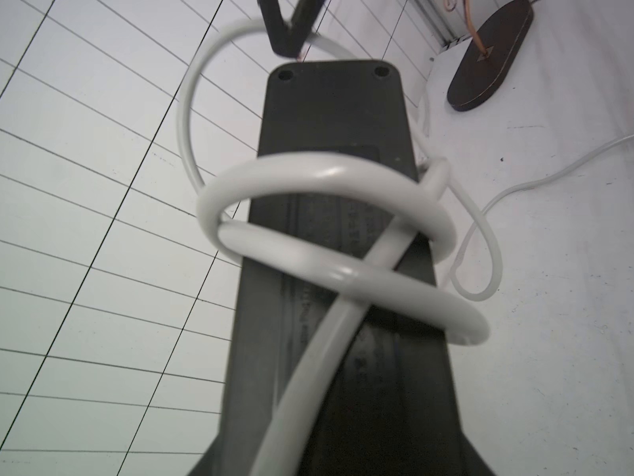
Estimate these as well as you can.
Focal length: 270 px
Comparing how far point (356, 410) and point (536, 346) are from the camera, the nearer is point (356, 410).
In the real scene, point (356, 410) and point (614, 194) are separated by 15.8 in, point to point.
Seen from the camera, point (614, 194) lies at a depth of 10.9 in.
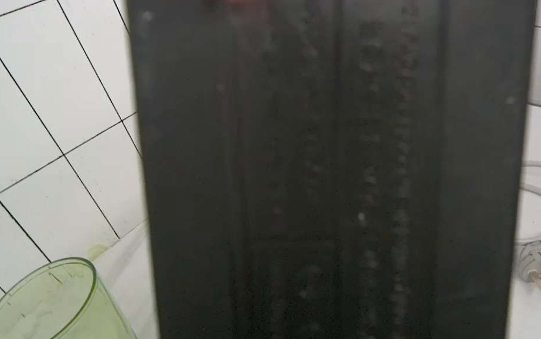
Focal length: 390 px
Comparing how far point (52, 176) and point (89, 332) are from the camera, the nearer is point (89, 332).
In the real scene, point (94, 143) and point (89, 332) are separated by 10.8 in, point to point.
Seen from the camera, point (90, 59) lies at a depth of 20.5 in.
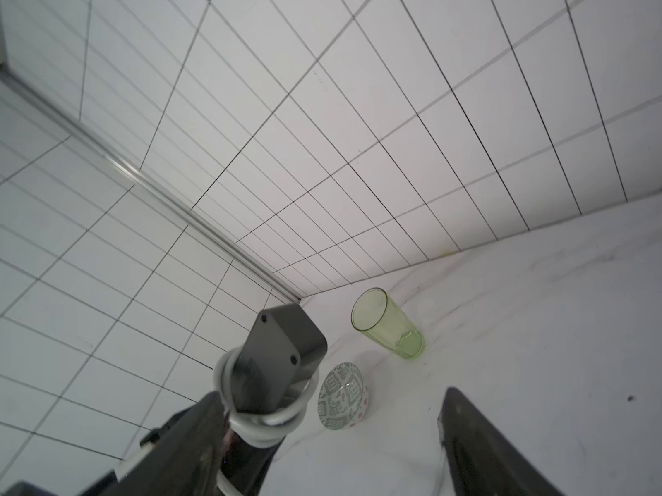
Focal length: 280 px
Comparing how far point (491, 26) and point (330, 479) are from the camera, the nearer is point (491, 26).
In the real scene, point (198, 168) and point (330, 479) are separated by 27.3 in, point to point.
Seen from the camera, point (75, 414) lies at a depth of 22.5 in.
